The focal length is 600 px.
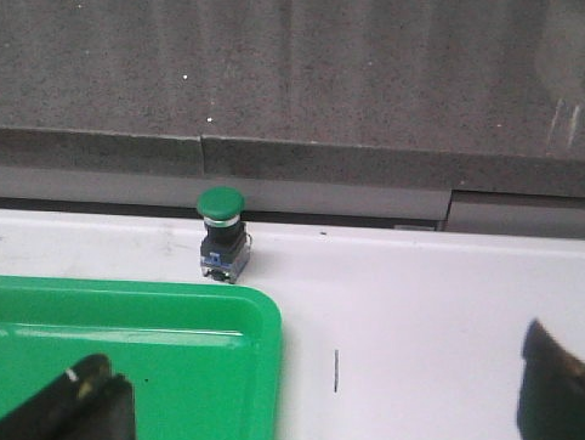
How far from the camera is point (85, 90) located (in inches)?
22.41

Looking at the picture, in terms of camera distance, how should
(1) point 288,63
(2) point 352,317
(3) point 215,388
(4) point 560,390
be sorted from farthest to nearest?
(1) point 288,63, (2) point 352,317, (3) point 215,388, (4) point 560,390

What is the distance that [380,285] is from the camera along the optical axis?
20.11 inches

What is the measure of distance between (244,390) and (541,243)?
0.314 meters

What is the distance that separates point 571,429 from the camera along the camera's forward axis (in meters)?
0.093

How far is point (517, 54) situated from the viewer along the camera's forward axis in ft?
2.166

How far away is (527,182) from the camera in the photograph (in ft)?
1.696

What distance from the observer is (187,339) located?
0.460 meters

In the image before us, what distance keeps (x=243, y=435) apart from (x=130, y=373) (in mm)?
101

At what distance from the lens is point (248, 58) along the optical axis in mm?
632

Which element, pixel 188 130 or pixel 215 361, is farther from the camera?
pixel 188 130

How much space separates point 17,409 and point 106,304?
0.382 m

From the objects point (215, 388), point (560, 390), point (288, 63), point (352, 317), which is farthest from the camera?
point (288, 63)

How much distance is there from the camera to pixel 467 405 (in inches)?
16.55

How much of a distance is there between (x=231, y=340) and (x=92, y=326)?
10.8cm

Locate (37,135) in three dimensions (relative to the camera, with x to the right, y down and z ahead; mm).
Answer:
(-218, -72, 522)

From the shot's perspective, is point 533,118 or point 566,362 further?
point 533,118

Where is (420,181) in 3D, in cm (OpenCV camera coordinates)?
(11.3, -3.4, 52.5)

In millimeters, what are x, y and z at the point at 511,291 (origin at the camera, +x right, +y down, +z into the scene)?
(188, 61, 508)

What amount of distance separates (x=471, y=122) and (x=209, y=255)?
26.4cm

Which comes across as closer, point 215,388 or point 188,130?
point 215,388

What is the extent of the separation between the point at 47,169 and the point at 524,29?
553mm

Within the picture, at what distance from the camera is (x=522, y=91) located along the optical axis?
0.591 meters
